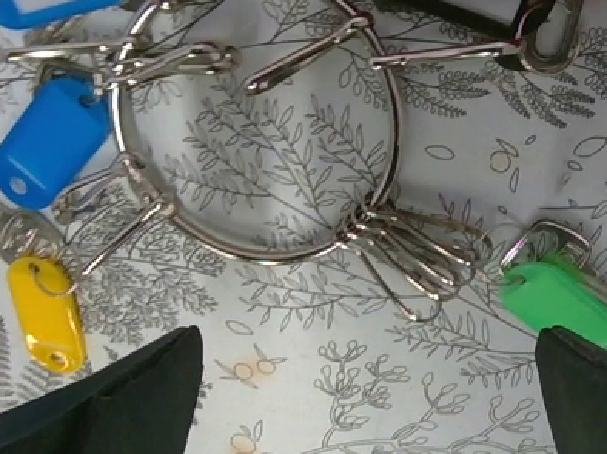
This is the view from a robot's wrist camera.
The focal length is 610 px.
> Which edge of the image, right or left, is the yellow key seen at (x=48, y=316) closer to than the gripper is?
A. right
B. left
B.
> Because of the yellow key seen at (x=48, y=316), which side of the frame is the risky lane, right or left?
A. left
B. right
A.
